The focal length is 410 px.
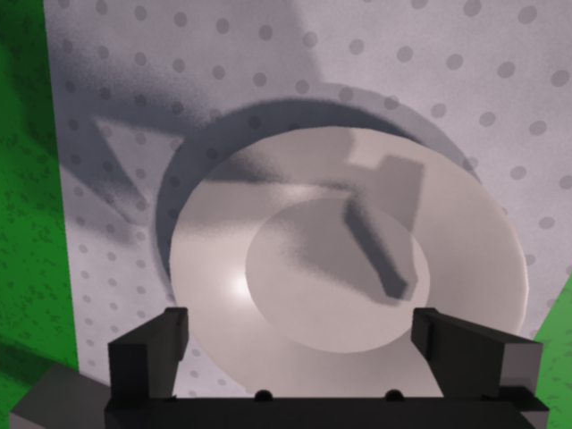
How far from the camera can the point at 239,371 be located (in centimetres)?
20.6

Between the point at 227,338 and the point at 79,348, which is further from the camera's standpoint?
the point at 79,348

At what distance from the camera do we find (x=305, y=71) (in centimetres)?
15.5

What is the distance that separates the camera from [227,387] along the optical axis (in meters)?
0.235

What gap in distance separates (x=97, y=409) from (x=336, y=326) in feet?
0.521

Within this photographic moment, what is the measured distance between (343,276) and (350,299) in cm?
1.3

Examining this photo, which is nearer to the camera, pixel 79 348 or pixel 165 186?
pixel 165 186

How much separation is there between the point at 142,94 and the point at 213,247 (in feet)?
0.239

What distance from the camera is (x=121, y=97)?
0.173 m

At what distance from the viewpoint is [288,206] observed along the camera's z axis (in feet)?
0.575

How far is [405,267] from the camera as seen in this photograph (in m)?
0.178

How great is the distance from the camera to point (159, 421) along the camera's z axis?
0.091 meters

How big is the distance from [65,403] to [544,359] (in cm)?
25.7

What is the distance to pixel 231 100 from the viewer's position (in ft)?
0.541

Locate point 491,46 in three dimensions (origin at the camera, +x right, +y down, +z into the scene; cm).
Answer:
(6.9, -5.7, 14.2)

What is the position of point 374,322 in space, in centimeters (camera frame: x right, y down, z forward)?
(4.1, 5.0, 19.2)
